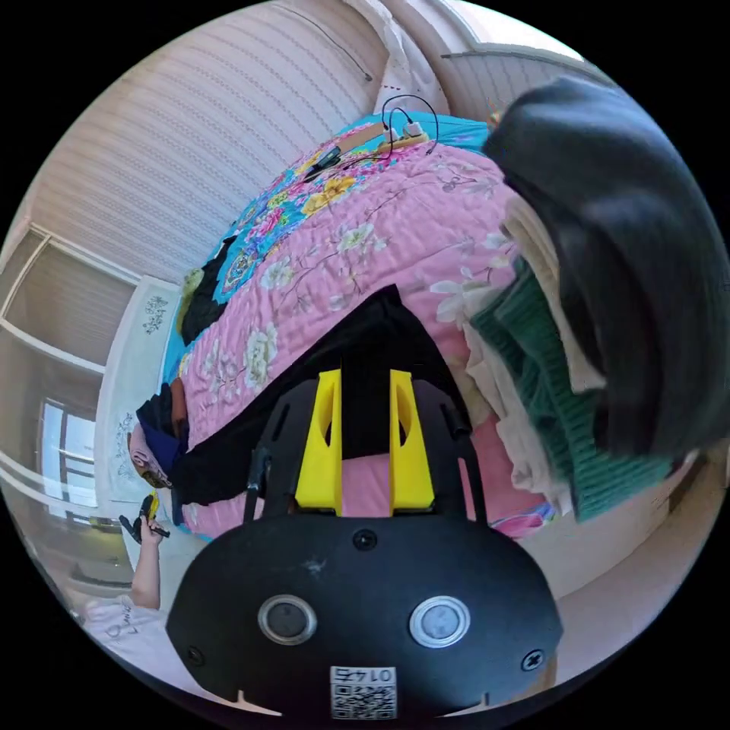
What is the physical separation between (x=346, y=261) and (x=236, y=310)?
42.3 cm

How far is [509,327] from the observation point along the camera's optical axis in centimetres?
15.8

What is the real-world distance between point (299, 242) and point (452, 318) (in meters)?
0.48

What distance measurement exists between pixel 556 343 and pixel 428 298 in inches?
7.43

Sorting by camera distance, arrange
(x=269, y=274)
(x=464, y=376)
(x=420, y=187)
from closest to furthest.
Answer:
(x=464, y=376), (x=420, y=187), (x=269, y=274)

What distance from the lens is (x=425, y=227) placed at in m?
0.32

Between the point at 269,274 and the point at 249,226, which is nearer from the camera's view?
the point at 269,274

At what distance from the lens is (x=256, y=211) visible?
0.90 meters

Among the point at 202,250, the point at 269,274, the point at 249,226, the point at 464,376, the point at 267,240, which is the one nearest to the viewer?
the point at 464,376

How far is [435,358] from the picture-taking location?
25.2 centimetres

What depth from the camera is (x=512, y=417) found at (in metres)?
0.17

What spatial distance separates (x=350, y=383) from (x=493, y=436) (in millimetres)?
198

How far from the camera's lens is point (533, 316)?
14.1 cm

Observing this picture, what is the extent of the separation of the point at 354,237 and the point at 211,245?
5.287 feet

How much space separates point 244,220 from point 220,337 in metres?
0.94

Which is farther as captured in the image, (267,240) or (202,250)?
(202,250)

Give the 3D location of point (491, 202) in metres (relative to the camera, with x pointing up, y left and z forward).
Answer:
(0.296, -0.217, 0.264)

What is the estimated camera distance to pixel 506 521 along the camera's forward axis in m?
0.18

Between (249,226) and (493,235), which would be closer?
(493,235)

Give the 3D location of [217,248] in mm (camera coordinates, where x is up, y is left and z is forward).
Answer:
(913, 1108, 1183)

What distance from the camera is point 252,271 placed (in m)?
0.63

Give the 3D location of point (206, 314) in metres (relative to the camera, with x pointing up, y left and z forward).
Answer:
(0.261, 0.724, 0.779)

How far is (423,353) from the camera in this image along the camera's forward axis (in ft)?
0.86
